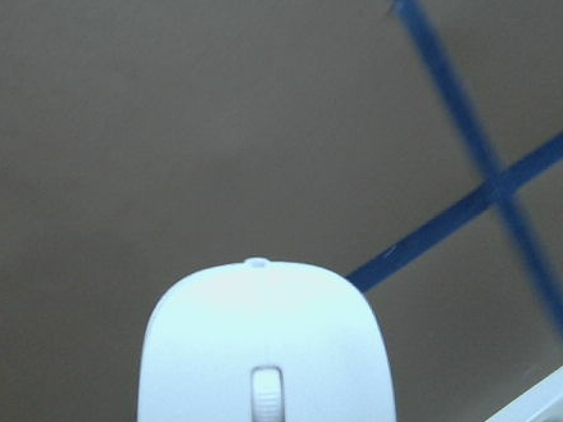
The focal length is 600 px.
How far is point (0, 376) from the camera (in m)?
0.212
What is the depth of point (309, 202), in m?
0.229
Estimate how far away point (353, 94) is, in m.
0.231
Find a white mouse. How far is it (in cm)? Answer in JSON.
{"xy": [267, 377], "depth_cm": 12.3}
